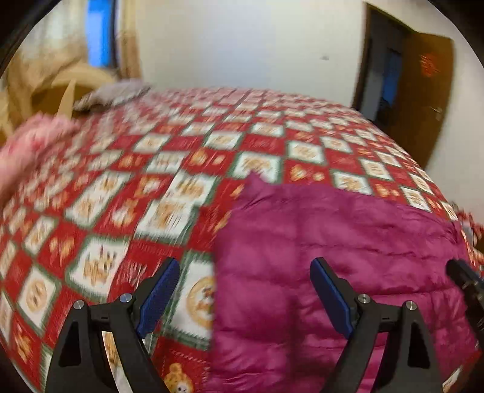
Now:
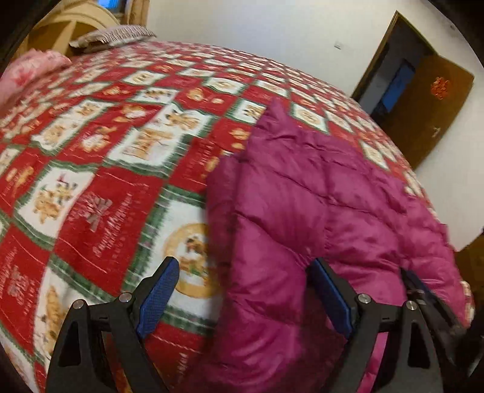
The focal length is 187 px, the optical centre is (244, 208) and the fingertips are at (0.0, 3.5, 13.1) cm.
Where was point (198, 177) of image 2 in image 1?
[208, 241]
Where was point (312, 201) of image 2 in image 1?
[285, 246]
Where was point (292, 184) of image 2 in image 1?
[267, 237]
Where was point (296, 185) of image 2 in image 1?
[271, 237]
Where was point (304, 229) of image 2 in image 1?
[277, 270]
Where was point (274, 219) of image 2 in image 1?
[250, 267]
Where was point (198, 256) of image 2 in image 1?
[212, 300]
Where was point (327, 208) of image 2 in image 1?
[298, 249]
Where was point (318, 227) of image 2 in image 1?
[289, 266]
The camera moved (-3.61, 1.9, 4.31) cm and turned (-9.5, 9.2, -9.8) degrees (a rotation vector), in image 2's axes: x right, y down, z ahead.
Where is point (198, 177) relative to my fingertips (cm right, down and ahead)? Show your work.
In image 1: (208, 241)
Lens distortion: small
Corrected for the turn = (208, 241) rotated by (9.5, -9.2, 9.8) degrees = (174, 201)
Shift in x = 174 - 198 = -24 px
Pixels from centre = 174 - 244 = -70 px
Depth = (focal length * move right - pixels from centre * move ahead) / shift = (187 * (-3.61) - (-70) * 4.31) / (-24) = (-675.07 - (-301.7)) / (-24) = -373.37 / (-24) = 15.6 cm
Right of the camera = (x - centre x) * depth / focal length = (198 - 244) * 15.6 / 187 = -3.8 cm
Down from the camera = (y - centre y) * depth / focal length = (177 - 208) * 15.6 / 187 = -2.6 cm
Offset = (right, down, depth) - fingertips = (-3.8, -2.6, 15.6) - (0.0, 3.5, 13.1) = (-3.8, -6.1, 2.5) cm
Is that point where the fingertips would close? no
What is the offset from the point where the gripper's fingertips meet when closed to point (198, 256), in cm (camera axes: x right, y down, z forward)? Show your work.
In image 1: (212, 300)
Lens distortion: too large to triangulate
Depth: about 11.4 cm
Right of the camera: about -2.9 cm
Down from the camera: about 3.1 cm
Offset = (right, down, depth) - fingertips = (-2.9, 3.1, 11.4) - (0.0, 3.5, 13.1) = (-2.9, -0.4, -1.7) cm
Is that point where the fingertips would close? maybe
